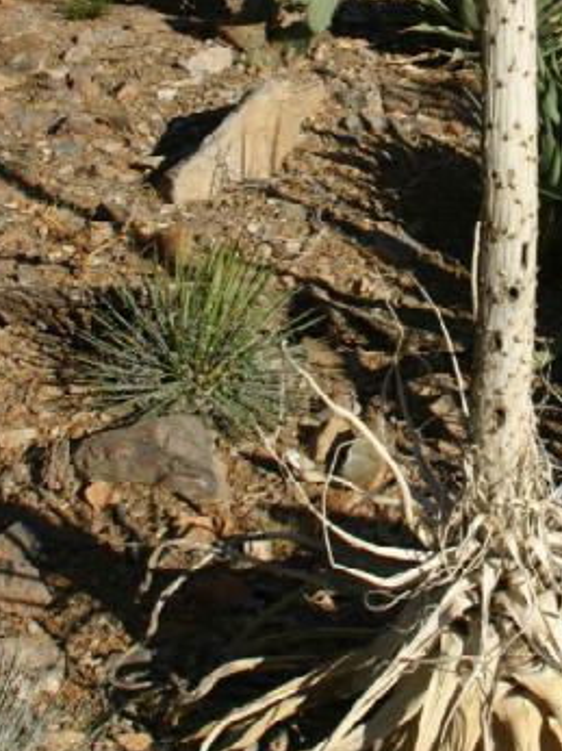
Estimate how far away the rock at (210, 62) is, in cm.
750.4
